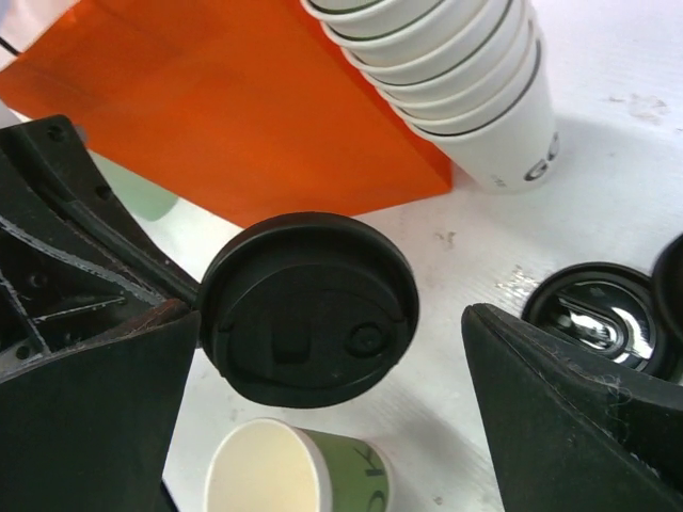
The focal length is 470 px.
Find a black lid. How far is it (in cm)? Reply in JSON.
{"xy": [311, 298], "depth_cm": 15.2}
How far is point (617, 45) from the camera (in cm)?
33.6
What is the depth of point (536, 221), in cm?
33.1
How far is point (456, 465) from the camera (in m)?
0.310
